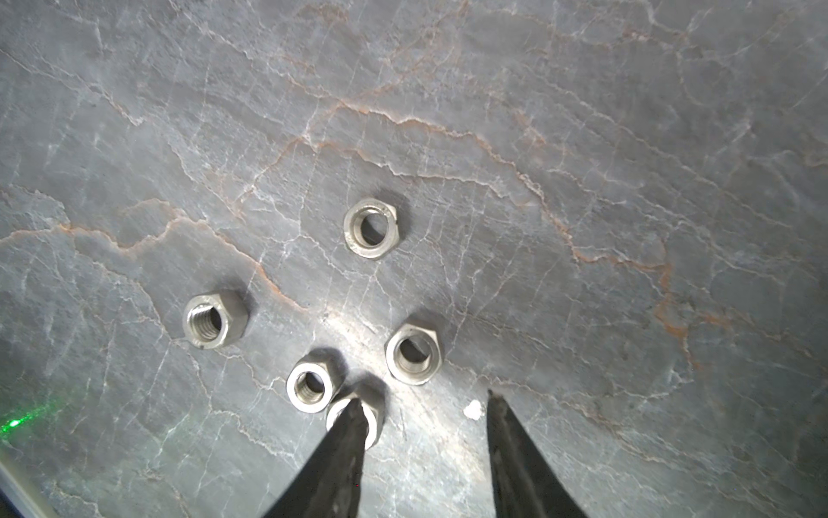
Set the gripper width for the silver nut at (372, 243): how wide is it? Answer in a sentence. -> For the silver nut at (372, 243), the width is 2.3 cm.
